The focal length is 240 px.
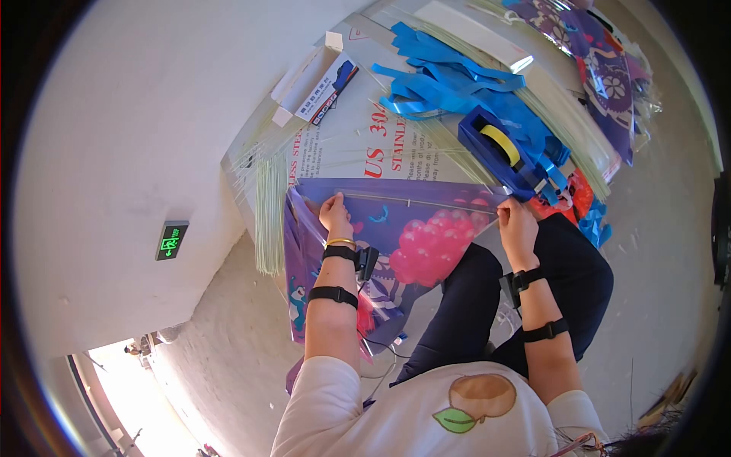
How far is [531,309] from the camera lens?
1.029 feet

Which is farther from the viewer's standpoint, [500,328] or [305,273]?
[500,328]

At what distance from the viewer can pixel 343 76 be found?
52.9 centimetres

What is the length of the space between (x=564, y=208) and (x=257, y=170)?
44.25 inches

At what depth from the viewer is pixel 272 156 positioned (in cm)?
66.7

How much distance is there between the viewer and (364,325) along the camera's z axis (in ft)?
1.90

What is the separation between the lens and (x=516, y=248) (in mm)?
360

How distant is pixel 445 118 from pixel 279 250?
1.948ft

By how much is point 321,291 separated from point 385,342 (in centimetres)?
30.0

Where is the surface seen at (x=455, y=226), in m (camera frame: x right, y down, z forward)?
(0.182, -0.010, 0.496)

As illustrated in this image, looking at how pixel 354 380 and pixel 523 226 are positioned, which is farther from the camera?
pixel 523 226

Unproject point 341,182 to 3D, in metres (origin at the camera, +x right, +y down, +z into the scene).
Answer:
(-0.082, -0.124, 0.588)

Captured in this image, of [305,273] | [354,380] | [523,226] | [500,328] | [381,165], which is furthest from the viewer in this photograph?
[500,328]

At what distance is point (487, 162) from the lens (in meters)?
0.43

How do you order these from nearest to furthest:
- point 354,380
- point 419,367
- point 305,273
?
point 354,380 < point 419,367 < point 305,273

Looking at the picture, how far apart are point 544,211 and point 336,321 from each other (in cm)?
81.5

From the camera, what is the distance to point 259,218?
69.9 centimetres

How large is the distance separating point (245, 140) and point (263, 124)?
0.10m

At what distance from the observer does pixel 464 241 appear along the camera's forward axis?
49.0 centimetres

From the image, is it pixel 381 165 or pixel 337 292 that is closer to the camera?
pixel 337 292

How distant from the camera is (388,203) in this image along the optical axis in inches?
21.56

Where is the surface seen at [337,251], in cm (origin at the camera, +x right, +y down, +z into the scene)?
(-6.9, 3.9, 45.0)

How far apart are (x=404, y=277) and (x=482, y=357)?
285mm
